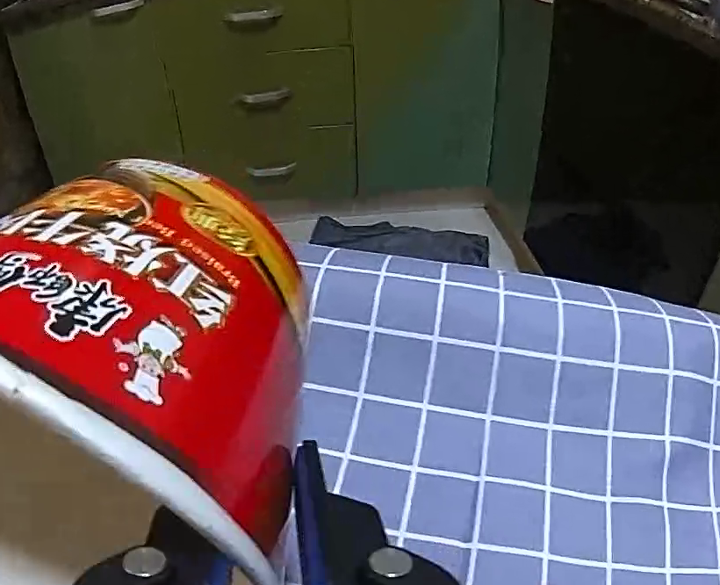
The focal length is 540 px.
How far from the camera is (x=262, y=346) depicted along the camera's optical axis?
0.113 metres

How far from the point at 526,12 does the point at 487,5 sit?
142 mm

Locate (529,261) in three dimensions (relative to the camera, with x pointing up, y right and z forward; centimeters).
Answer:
(8.4, 44.7, 136.4)

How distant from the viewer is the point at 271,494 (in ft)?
0.327

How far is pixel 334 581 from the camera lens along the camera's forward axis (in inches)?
2.87

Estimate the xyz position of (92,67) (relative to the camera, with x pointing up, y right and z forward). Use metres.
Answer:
(0.585, -0.647, 1.156)

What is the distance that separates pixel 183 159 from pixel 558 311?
1328 millimetres

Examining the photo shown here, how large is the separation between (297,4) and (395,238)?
2.197 ft

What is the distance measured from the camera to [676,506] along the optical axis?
17.1 cm

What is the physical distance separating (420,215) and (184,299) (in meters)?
1.527

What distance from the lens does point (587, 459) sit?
7.41 inches

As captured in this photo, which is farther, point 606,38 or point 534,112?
point 534,112

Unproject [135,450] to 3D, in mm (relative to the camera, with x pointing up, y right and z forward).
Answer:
(-23, -33, 72)

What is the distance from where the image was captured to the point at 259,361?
11.0cm

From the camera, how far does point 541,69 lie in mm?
1109

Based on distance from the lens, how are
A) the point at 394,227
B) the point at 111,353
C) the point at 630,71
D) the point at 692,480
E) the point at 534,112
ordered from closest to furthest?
1. the point at 111,353
2. the point at 692,480
3. the point at 630,71
4. the point at 534,112
5. the point at 394,227

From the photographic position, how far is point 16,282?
82mm

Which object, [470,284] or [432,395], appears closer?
[432,395]

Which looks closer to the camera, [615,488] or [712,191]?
[615,488]

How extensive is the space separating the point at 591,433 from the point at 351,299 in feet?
0.377

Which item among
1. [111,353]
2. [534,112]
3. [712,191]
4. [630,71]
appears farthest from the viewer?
[534,112]

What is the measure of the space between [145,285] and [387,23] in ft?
4.288

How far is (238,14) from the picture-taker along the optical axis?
3.789 ft
